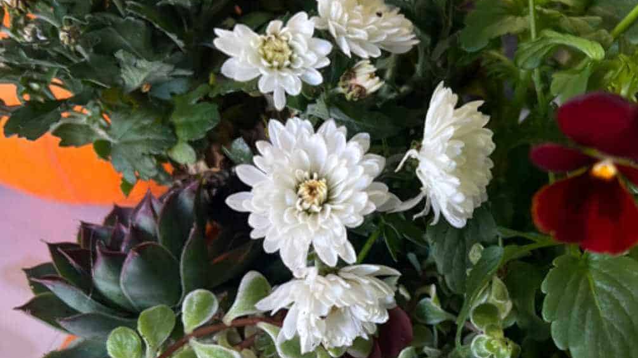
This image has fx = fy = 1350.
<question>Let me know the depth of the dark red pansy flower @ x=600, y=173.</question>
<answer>42.0 cm</answer>
